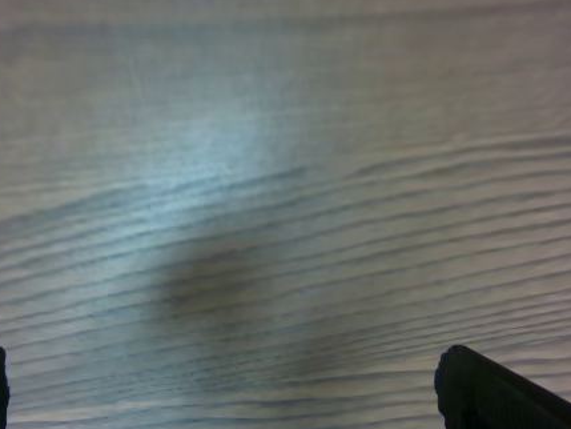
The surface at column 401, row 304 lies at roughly 26.2 cm from the camera.
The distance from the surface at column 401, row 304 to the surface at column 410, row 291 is 1.0 cm.
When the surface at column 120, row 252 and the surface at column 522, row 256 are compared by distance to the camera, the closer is the surface at column 120, row 252.
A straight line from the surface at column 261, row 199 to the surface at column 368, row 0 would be 13.5 cm long.
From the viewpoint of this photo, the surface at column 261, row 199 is 24.9 cm away.
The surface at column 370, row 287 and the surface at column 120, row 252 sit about 14.5 cm from each other.
